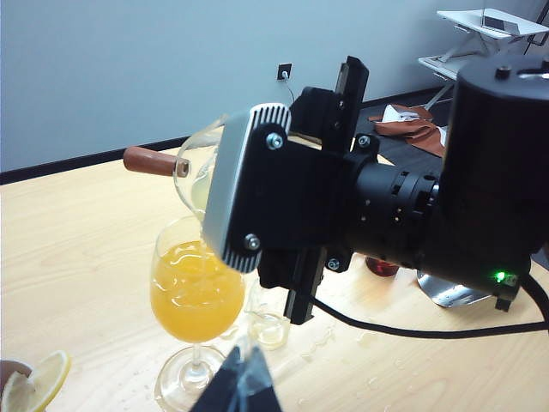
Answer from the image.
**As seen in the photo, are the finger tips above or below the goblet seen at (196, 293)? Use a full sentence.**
In the photo, the finger tips are below the goblet seen at (196, 293).

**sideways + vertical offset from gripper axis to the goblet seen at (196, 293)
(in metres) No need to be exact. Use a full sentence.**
The alignment correction needed for the goblet seen at (196, 293) in gripper coordinates is 0.06 metres to the left and 0.12 metres down.

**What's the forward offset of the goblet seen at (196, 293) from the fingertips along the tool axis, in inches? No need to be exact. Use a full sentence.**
Along the gripper's pointing direction, the goblet seen at (196, 293) lies ahead of the fingertips by 6 inches.

